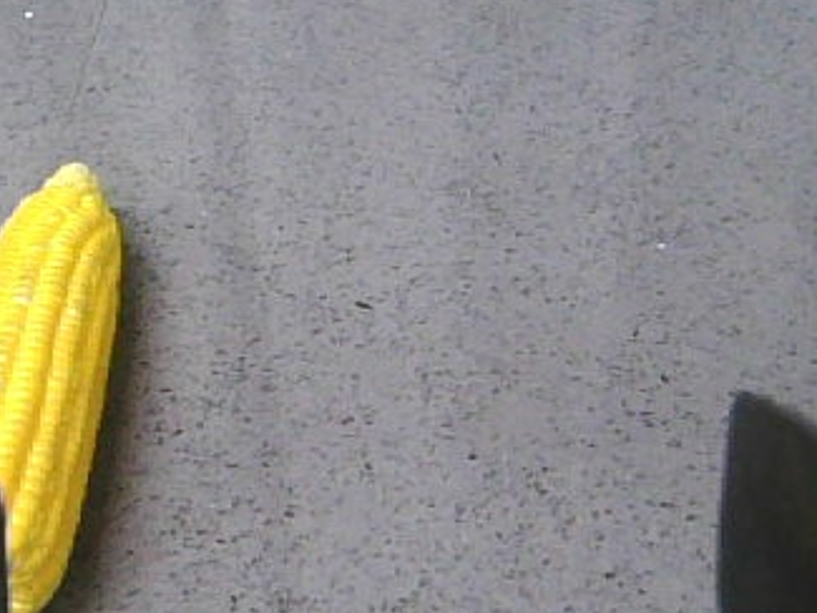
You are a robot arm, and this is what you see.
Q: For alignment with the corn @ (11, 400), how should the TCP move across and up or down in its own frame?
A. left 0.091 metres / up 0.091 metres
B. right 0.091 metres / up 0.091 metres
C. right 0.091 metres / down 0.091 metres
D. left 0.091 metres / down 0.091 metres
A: D.
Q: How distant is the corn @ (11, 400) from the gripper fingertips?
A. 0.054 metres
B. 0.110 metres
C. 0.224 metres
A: C.
